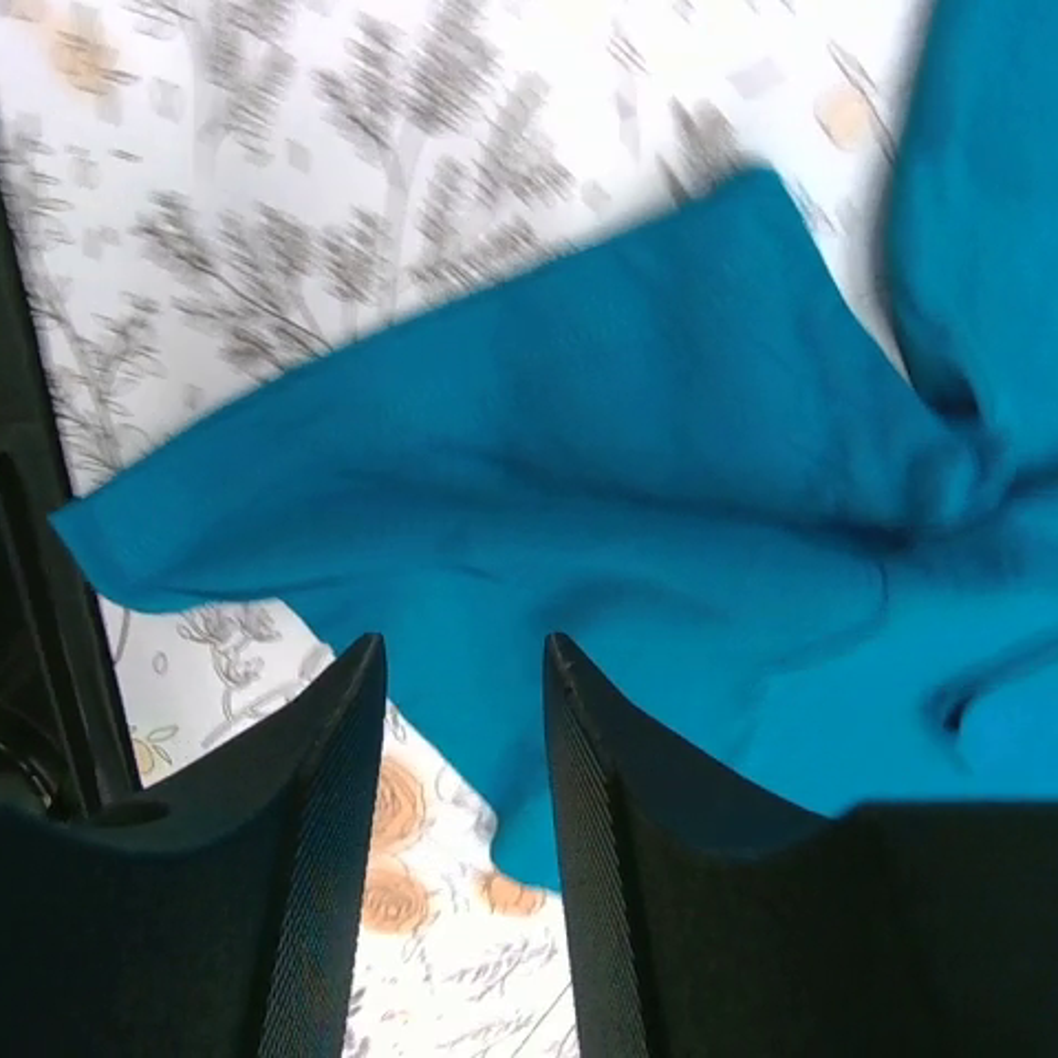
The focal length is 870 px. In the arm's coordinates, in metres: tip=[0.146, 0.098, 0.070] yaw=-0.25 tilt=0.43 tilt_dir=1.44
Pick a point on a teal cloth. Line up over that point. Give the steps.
Teal cloth: pixel (873, 585)
Spot straight below the gripper: (477, 528)
Offset right in the picture ≈ 0.085 m
Offset up in the picture ≈ -0.007 m
Picture right, in the arm's axes = (cos(yaw), sin(yaw)) = (cos(-0.25), sin(-0.25)) = (0.969, -0.247)
Picture up, in the arm's axes = (-sin(yaw), cos(yaw)) = (0.247, 0.969)
Move = offset right · picture right + offset up · picture up = 0.085 · (0.969, -0.247) + (-0.007) · (0.247, 0.969) = (0.081, -0.028) m
Target = tip + move = (0.146, 0.098) + (0.081, -0.028) = (0.227, 0.070) m
Length of the move = √(0.081² + (-0.028)²) = 0.086 m
Lined up to begin with (within 0.02 m)? 0.086 ≥ 0.02, so no
